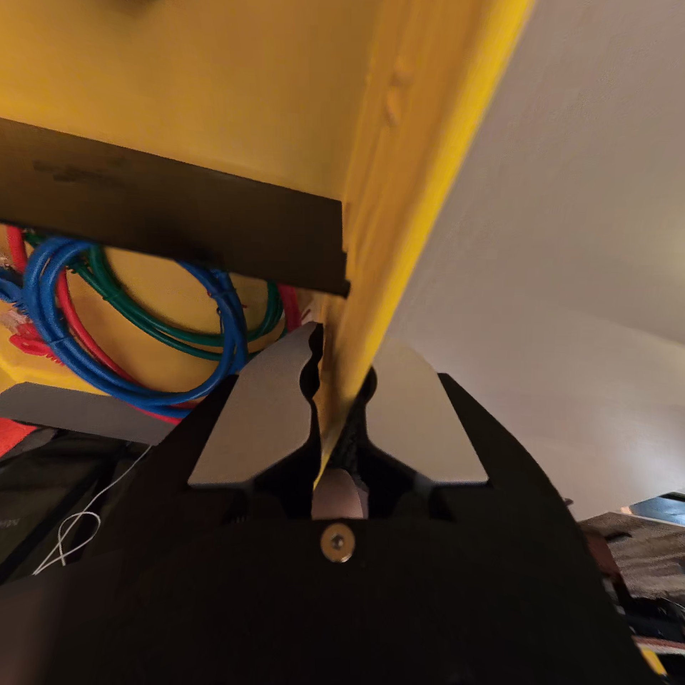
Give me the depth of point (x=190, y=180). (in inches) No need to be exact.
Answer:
The camera is 5 inches from point (x=190, y=180).
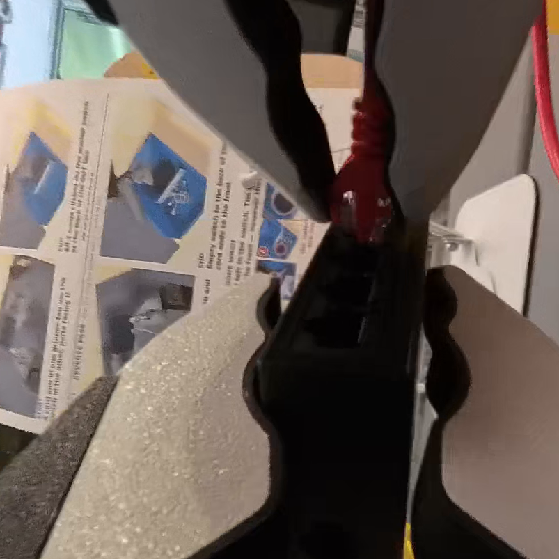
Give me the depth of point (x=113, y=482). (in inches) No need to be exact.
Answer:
The camera is 3 inches from point (x=113, y=482).
